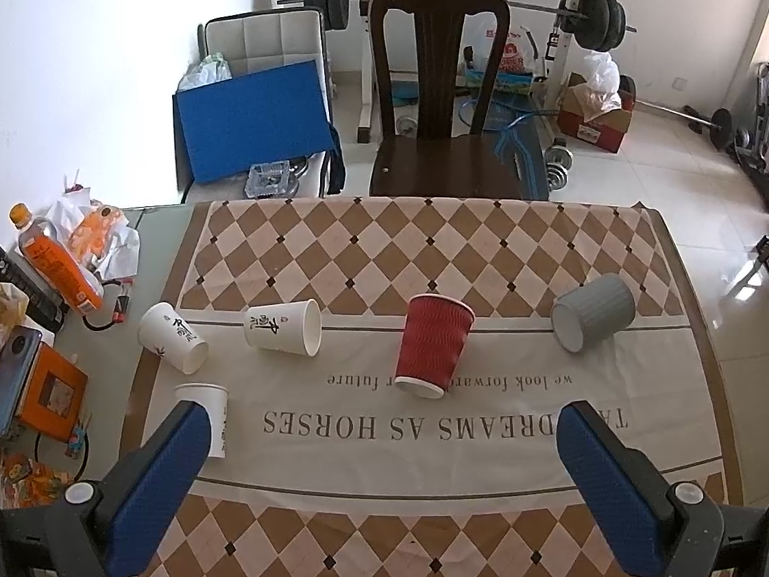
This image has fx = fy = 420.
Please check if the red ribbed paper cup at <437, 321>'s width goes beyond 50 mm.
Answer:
Yes.
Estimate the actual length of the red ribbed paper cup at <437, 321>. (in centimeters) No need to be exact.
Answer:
Approximately 12 cm.
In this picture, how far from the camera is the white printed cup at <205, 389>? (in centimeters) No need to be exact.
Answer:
Approximately 47 cm.
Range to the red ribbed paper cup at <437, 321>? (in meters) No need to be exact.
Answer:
Approximately 0.51 m.
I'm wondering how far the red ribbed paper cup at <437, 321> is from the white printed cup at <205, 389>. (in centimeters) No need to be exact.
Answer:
Approximately 30 cm.
